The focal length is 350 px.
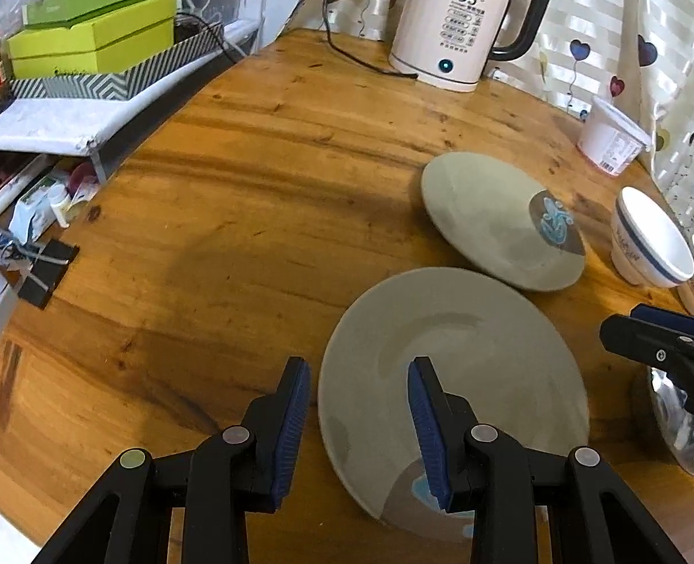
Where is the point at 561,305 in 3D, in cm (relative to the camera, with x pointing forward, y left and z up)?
(23.0, -16.3, -1.8)

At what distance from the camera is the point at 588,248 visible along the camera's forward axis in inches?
11.05

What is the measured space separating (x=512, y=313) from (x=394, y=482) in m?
0.120

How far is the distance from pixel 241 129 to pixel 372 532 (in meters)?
0.314

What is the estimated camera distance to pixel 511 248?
24.4 centimetres

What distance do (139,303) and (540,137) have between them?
0.509m

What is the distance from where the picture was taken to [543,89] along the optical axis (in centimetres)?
53.7

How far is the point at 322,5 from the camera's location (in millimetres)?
510

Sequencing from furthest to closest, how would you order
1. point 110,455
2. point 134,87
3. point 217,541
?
1. point 134,87
2. point 110,455
3. point 217,541

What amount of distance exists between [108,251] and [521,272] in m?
0.281

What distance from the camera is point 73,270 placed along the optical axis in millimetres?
177

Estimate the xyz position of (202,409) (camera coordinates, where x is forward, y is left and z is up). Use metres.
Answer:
(0.151, 0.070, -0.061)

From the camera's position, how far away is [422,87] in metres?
0.420

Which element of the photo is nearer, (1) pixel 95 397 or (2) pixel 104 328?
(1) pixel 95 397

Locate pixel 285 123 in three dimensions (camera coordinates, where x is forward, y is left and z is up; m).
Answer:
(0.300, 0.058, 0.148)

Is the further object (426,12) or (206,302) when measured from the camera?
(426,12)

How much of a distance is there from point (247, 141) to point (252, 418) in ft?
0.821

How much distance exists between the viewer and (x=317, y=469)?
0.145 metres

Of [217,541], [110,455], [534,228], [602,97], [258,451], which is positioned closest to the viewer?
[217,541]

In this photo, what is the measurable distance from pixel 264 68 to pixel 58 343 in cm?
38.7

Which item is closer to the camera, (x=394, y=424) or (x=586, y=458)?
(x=586, y=458)

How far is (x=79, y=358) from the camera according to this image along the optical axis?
0.487ft

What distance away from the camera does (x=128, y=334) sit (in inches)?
6.43
